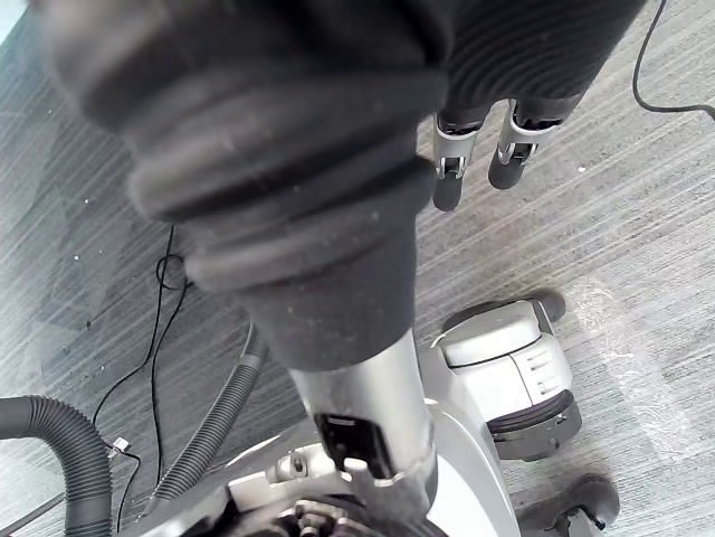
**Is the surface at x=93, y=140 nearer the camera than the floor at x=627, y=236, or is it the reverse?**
The floor at x=627, y=236 sits closer.

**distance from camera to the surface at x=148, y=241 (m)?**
The camera is 0.876 m from the surface at x=148, y=241.

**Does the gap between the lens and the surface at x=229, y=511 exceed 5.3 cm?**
Yes

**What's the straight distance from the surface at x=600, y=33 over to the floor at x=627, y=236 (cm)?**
Estimated: 58.0 cm.

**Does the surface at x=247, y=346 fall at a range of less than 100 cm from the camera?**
Yes

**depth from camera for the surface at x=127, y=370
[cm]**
Looks like 87.5 cm.

